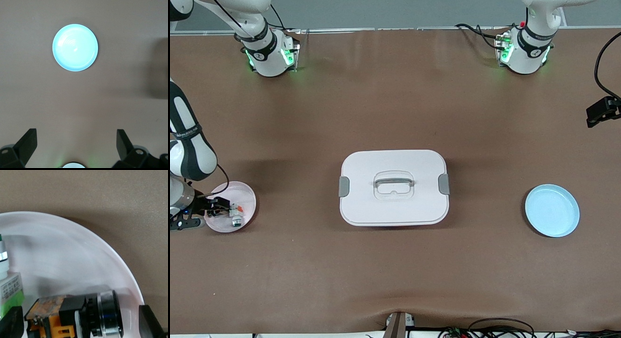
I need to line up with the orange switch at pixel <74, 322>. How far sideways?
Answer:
left 0.3 centimeters
